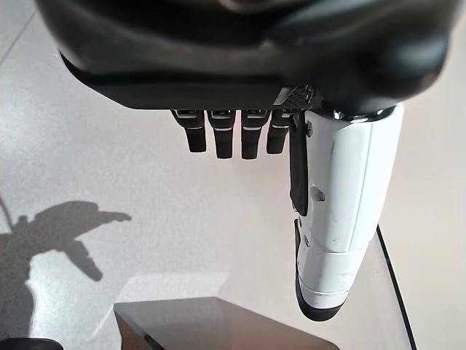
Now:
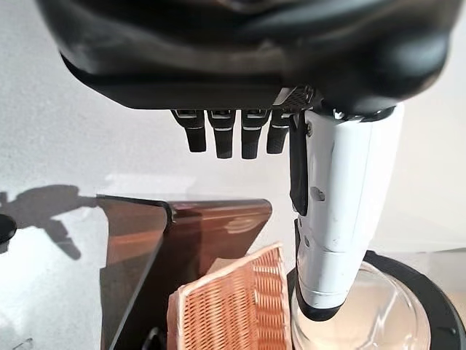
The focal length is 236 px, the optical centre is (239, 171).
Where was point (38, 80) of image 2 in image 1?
[99, 178]
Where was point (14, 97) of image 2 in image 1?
[73, 196]
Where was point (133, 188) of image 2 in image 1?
[174, 296]
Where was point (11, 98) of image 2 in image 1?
[69, 197]
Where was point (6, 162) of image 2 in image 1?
[49, 271]
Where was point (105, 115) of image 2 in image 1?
[156, 211]
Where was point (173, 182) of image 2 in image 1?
[217, 286]
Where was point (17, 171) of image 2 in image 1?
[57, 281]
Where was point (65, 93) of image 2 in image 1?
[121, 190]
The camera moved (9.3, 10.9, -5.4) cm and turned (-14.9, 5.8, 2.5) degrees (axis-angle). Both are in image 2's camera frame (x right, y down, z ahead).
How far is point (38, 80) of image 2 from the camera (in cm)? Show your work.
In image 1: (99, 178)
Lens distortion: small
Corrected for the turn = (99, 178) rotated by (14.9, -5.8, -2.5) degrees = (60, 121)
Parallax in y = 121 - 80 = 41 px
Pixels from centre = 121 - 171 = -50 px
Depth = (focal length · move down - pixels from centre · move ahead) / parallax = (236 · 10.9 - (-50) · (-5.4)) / 41 = (2572.4 - 270) / 41 = 2302.4 / 41 = 56.2 cm
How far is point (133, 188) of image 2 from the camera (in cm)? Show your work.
In image 1: (174, 296)
Lens distortion: small
Corrected for the turn = (174, 296) rotated by (14.9, -5.8, -2.5) degrees = (159, 231)
Parallax in y = 231 - 188 = 43 px
Pixels from centre = 231 - 171 = 60 px
Depth = (focal length · move down - pixels from centre · move ahead) / parallax = (236 · 10.9 - 60 · (-5.4)) / 43 = (2572.4 - (-324)) / 43 = 2896.4 / 43 = 67.4 cm
